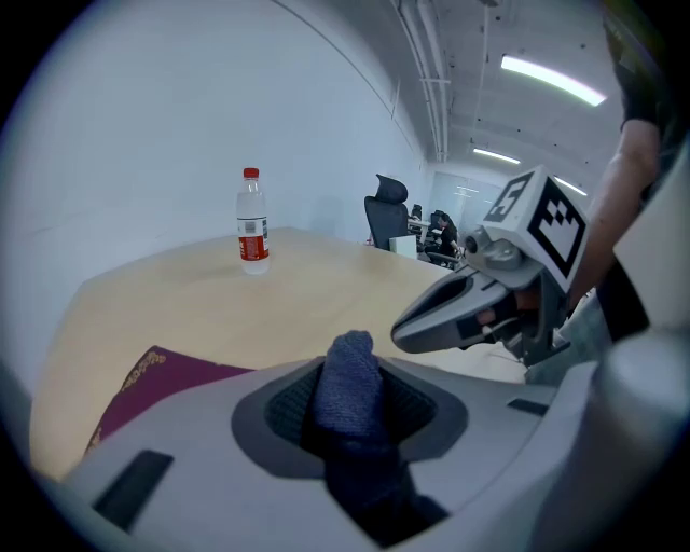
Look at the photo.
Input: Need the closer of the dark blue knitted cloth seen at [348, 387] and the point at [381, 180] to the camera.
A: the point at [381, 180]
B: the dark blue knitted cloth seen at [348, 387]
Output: B
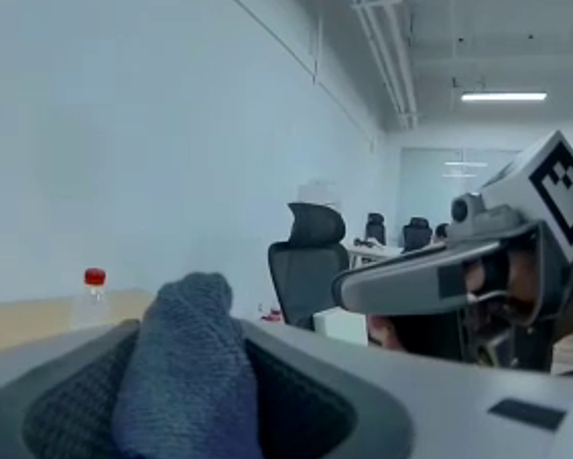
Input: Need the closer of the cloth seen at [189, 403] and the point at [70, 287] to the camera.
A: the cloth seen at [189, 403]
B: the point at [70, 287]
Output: A
